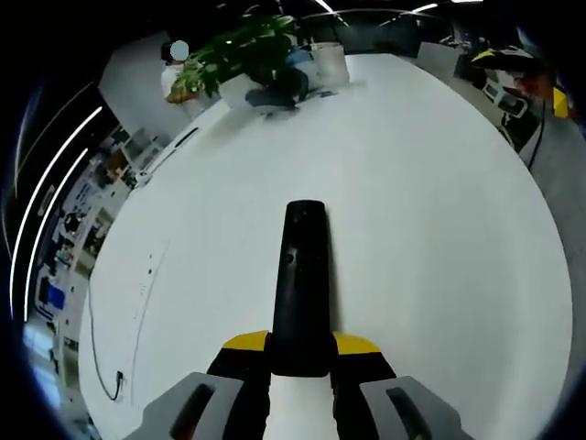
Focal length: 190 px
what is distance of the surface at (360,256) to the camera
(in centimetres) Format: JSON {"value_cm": 16.3}
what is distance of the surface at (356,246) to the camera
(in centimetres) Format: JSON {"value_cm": 16.9}
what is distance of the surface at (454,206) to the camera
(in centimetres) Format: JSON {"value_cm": 15.6}
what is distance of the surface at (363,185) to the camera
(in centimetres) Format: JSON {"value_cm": 20.4}
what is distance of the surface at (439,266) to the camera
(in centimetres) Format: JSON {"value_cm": 13.5}
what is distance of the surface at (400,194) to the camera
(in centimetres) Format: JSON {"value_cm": 18.3}
